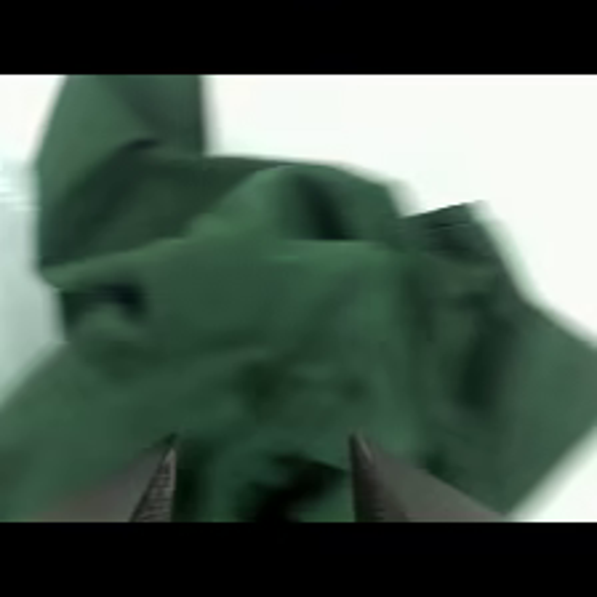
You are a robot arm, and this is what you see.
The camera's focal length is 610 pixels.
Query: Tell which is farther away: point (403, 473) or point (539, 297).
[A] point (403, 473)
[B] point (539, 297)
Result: B
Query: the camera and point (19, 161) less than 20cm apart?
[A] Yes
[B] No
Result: B
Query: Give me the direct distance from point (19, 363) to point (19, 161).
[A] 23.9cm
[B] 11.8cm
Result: B
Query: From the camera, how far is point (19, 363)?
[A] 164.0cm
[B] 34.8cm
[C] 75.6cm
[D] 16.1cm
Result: B
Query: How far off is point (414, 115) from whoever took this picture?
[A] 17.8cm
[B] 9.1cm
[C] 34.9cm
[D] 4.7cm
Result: C
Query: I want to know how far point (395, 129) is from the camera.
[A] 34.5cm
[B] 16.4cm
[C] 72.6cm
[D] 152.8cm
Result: A
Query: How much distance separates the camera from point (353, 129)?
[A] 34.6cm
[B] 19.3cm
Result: A
